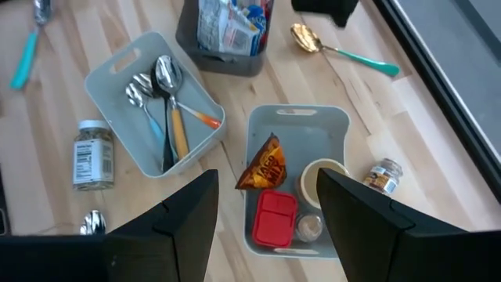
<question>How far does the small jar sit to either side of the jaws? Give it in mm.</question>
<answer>right 184 mm</answer>
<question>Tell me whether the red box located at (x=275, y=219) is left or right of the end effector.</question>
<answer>right</answer>
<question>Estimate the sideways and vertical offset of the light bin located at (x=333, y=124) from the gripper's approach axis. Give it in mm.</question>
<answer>right 116 mm, down 58 mm</answer>
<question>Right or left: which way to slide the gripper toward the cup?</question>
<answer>right</answer>
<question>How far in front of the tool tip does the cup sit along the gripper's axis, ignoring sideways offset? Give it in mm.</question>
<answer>162 mm</answer>
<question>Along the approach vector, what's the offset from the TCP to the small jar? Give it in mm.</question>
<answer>226 mm</answer>
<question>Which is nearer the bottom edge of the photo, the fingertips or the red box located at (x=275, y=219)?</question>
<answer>the red box located at (x=275, y=219)</answer>
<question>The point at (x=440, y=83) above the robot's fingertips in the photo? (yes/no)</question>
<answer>yes</answer>
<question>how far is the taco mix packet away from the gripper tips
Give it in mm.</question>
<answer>225 mm</answer>
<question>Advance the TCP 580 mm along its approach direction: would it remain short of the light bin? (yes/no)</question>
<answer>no</answer>
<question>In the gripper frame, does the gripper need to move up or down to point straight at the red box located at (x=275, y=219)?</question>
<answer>down</answer>
